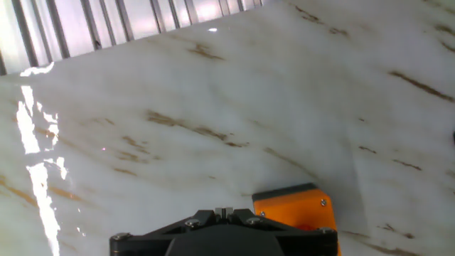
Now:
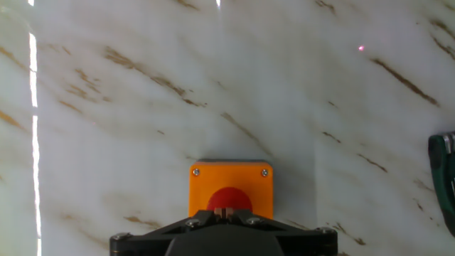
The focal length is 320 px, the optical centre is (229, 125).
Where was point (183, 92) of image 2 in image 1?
[224, 136]
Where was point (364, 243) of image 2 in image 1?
[413, 236]
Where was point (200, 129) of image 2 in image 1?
[247, 167]
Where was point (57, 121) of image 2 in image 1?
[116, 187]
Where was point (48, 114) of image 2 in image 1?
[105, 182]
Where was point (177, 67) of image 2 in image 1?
[215, 115]
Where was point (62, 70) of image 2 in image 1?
[109, 139]
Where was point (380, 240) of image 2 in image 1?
[426, 231]
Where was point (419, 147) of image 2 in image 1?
[445, 143]
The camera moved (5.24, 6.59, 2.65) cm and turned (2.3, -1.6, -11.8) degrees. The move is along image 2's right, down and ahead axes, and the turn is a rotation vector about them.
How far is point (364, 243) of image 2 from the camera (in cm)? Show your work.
Same point in image 1: (413, 236)
Lens distortion: small
Without the rotation = (413, 236) rotated by (-2.3, 1.6, 11.8) degrees = (399, 290)
Disparity in y = 290 - 243 = 47 px
Pixels from centre = 290 - 125 = 165 px
Depth = (focal length * move down - pixels from centre * move ahead) / disparity = (320 * 6.59 - 165 * 2.65) / 47 = (2108.8 - 437.25) / 47 = 1671.55 / 47 = 35.6 cm
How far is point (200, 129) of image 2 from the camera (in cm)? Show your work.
Same point in image 1: (247, 167)
Lens distortion: small
Without the rotation = (247, 167) rotated by (-2.3, 1.6, 11.8) degrees = (246, 184)
Disparity in y = 184 - 129 = 55 px
Pixels from centre = 184 - 125 = 59 px
Depth = (focal length * move down - pixels from centre * move ahead) / disparity = (320 * 6.59 - 59 * 2.65) / 55 = (2108.8 - 156.35) / 55 = 1952.45 / 55 = 35.5 cm
